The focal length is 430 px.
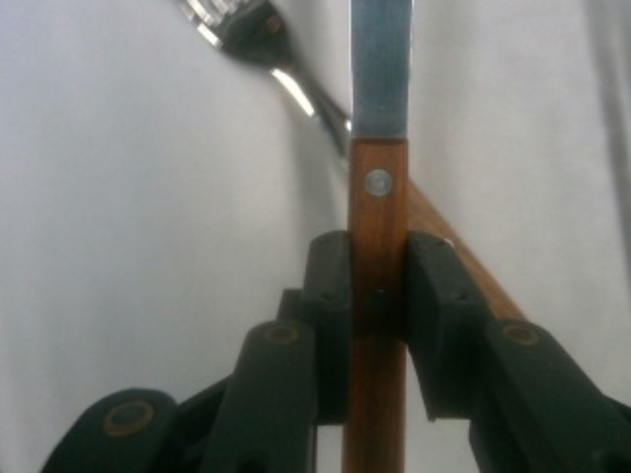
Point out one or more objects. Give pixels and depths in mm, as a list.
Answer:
- brown handle [379, 245]: 83 mm

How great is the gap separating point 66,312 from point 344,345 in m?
0.112

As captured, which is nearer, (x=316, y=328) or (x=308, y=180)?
(x=316, y=328)

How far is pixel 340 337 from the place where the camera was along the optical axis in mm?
69

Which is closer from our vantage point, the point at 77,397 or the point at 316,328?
the point at 316,328

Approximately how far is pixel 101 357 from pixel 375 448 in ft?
0.323

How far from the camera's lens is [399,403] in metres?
0.088

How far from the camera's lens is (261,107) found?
14.3 cm

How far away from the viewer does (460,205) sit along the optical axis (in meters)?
0.146

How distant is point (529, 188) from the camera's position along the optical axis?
147mm

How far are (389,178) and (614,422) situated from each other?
0.166 feet

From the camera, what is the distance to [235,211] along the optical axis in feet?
0.471

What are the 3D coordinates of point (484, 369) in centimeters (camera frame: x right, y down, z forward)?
(2.6, 2.1, 6.5)

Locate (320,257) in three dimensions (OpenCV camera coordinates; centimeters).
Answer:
(0.1, 0.4, 8.4)

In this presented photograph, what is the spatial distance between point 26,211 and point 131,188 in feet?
0.110

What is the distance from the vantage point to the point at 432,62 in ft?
0.477

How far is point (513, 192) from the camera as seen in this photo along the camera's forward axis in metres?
0.147
